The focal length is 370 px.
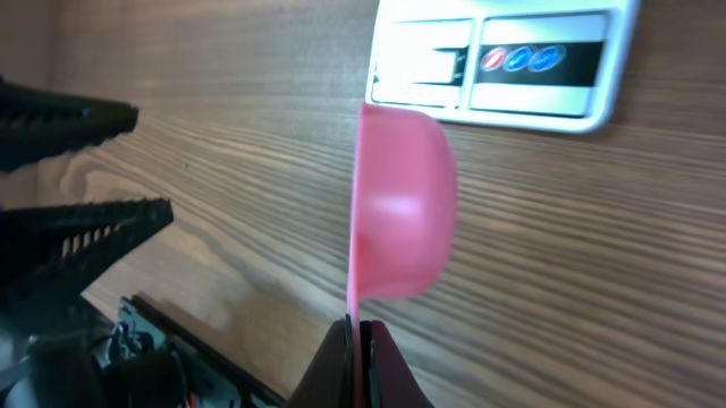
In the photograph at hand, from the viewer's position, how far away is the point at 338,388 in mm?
61

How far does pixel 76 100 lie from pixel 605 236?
26.3cm

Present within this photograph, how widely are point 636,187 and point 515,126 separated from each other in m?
0.07

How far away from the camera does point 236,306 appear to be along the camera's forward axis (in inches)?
14.53

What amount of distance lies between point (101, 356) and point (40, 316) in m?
0.36

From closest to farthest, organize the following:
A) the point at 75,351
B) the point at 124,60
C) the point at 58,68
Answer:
the point at 75,351
the point at 124,60
the point at 58,68

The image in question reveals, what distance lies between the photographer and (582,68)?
19.6 cm

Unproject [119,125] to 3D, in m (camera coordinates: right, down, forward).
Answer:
(-0.095, -0.031, 0.144)

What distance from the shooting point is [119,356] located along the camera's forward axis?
428 millimetres

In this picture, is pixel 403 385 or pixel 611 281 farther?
pixel 611 281

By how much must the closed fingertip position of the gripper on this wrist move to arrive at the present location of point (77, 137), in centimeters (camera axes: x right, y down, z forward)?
(-10.6, -6.0, 4.3)

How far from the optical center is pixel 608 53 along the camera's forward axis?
19.0 cm

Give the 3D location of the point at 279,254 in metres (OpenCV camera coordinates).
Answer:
(-0.073, 0.047, 0.339)

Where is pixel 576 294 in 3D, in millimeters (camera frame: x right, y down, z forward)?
(126, 53, 212)

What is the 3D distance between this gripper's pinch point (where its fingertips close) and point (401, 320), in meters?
0.19

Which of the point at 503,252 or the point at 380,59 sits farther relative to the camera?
the point at 380,59

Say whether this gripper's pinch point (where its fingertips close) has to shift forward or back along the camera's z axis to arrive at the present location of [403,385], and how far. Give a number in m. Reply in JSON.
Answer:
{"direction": "back", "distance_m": 0.033}

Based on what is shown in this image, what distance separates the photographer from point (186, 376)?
36.1cm

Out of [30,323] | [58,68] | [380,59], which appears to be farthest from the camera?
[58,68]

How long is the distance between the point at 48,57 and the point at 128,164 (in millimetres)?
359

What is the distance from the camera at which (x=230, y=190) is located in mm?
378

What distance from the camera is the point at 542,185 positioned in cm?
22.3

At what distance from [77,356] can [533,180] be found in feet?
1.24

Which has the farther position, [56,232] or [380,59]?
[380,59]

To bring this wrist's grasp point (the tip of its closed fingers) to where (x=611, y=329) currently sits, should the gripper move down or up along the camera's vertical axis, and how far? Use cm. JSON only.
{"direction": "down", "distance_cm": 3.5}

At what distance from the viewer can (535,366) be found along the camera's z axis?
0.729ft

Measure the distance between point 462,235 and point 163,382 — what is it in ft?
1.00
